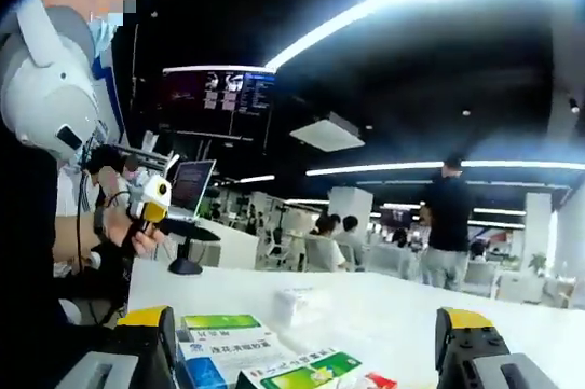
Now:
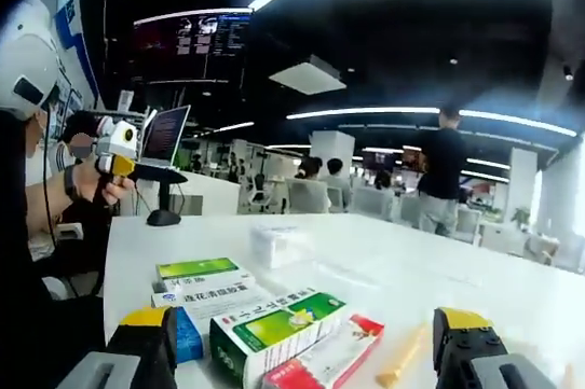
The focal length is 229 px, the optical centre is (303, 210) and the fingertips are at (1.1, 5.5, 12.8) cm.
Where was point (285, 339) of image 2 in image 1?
out of view
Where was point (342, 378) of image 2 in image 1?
out of view
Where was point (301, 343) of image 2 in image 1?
out of view
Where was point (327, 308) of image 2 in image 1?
[345, 367]
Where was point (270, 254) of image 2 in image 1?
[291, 314]
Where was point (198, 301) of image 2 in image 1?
[224, 353]
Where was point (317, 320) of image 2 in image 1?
[336, 377]
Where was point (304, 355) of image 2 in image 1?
out of view
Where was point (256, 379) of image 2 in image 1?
out of view
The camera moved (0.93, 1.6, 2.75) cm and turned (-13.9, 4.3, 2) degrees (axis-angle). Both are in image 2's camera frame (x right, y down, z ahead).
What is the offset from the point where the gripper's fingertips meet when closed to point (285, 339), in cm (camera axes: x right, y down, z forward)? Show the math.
Same point in image 1: out of view, so can't triangulate
Depth ≈ 14.9 cm
Right of the camera ≈ -1.3 cm
Down from the camera ≈ 9.6 cm
Offset = (right, down, depth) − fingertips = (-1.3, 9.6, 14.9) − (1.1, 5.5, 12.8) = (-2.4, 4.1, 2.1) cm
Is that point where the fingertips would close? no
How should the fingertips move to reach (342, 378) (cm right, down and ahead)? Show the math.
Same point in image 1: out of view, so can't triangulate
Depth ≈ 15.1 cm
Right of the camera ≈ 3.2 cm
Down from the camera ≈ 14.1 cm
Offset = (right, down, depth) − fingertips = (3.2, 14.1, 15.1) − (1.1, 5.5, 12.8) = (2.1, 8.6, 2.3) cm
Is that point where the fingertips would close? no
